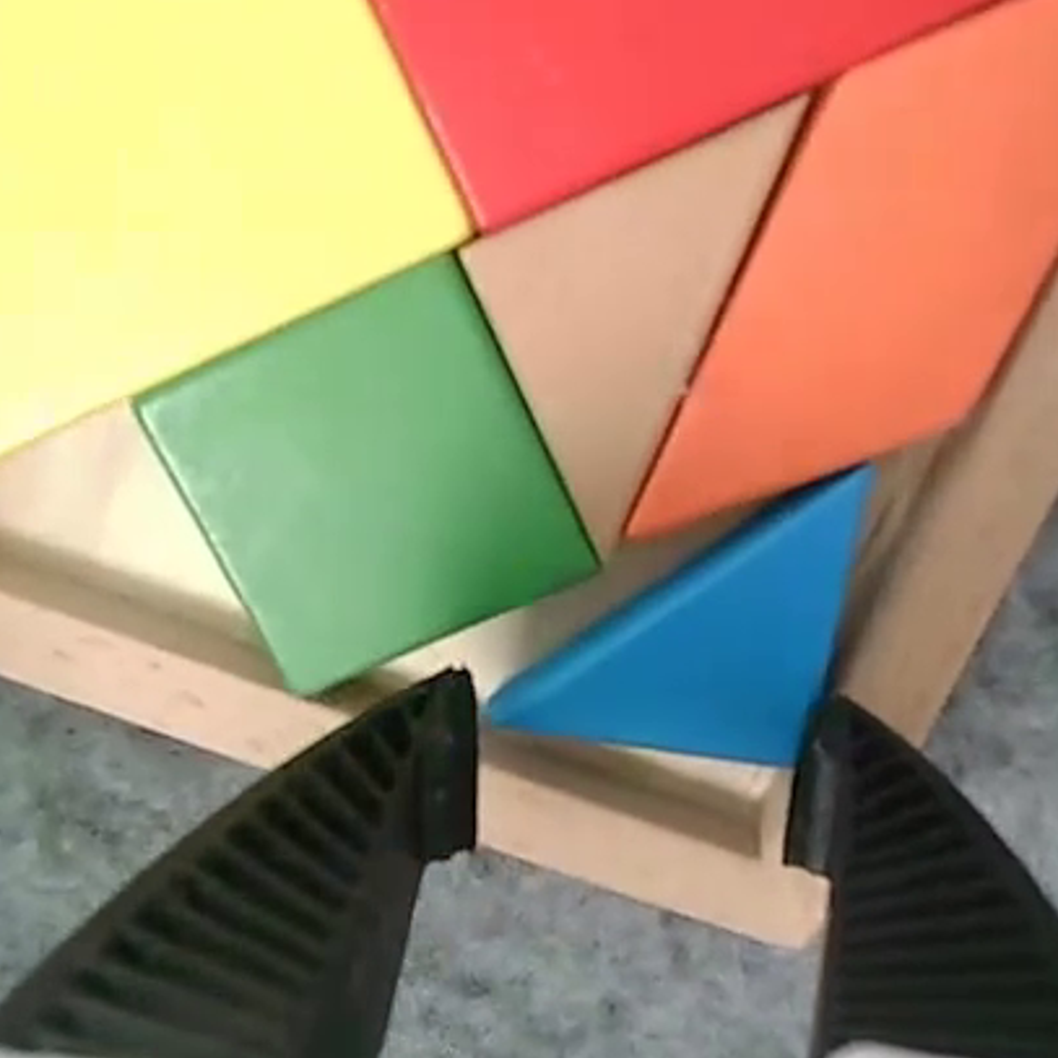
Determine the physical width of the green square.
About 3.6 cm.
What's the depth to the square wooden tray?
About 13.4 cm.
